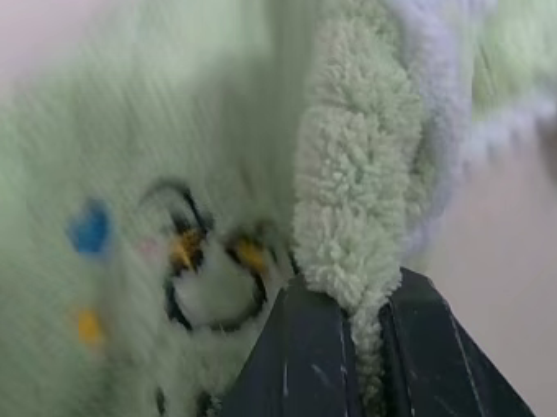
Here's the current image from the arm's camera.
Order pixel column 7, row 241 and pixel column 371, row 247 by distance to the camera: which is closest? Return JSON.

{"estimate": "pixel column 371, row 247"}

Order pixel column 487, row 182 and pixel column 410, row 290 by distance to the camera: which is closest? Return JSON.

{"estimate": "pixel column 410, row 290"}

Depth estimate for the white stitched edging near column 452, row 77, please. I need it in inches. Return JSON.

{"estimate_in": 3.4}

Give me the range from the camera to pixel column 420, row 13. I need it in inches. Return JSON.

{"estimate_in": 3.5}

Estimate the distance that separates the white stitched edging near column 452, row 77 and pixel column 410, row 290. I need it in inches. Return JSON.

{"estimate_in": 1.2}

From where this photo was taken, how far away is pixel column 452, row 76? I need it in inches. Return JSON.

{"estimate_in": 3.4}

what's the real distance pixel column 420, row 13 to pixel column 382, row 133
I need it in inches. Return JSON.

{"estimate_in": 0.8}

